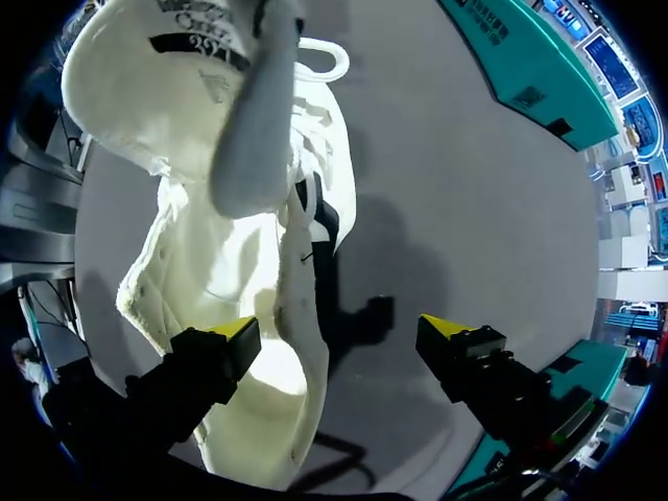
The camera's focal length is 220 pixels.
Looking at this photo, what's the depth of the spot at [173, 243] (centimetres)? 15.4
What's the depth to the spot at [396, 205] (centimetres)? 17.9
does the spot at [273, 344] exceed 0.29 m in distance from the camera No
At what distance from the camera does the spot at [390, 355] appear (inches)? 6.7
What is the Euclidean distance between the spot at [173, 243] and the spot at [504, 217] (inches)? 12.8
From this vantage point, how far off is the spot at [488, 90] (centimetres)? 20.2
